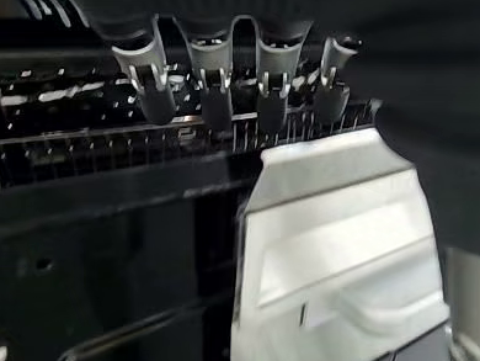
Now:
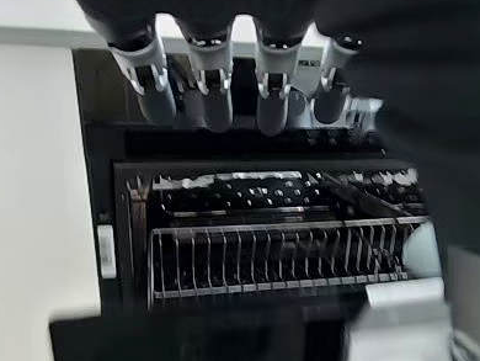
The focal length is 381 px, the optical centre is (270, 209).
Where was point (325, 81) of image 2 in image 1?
on the gripper
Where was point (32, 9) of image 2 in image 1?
out of view
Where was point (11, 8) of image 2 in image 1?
out of view
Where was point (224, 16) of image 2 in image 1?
on the gripper
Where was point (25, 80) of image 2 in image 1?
out of view
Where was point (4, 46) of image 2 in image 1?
out of view
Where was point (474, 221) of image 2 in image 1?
on the gripper
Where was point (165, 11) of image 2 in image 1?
on the gripper
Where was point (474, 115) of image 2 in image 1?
on the gripper
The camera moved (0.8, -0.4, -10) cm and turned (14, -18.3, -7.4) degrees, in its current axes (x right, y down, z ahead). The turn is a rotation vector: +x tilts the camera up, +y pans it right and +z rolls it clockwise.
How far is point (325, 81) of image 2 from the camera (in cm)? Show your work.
Same point in image 1: it moves with the camera, so can't triangulate
Estimated depth ~ 15.3 cm
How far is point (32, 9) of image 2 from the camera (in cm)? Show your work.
Same point in image 1: out of view, so can't triangulate
Estimated depth ~ 31.8 cm
